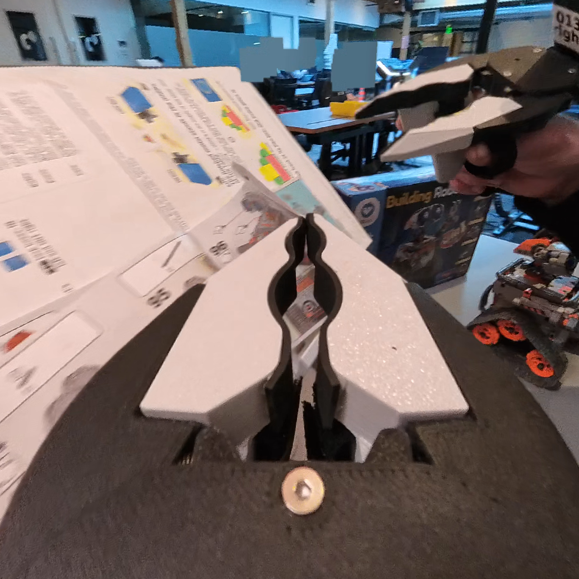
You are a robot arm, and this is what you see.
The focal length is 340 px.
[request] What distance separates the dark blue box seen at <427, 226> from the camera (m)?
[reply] 0.545 meters
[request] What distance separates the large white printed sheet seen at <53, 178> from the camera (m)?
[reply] 0.220 meters
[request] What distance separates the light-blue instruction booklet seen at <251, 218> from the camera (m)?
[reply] 0.302 meters
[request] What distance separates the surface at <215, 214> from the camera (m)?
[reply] 0.282 meters
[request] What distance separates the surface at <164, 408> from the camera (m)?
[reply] 0.068 meters
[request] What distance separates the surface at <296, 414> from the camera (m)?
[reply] 0.413 meters
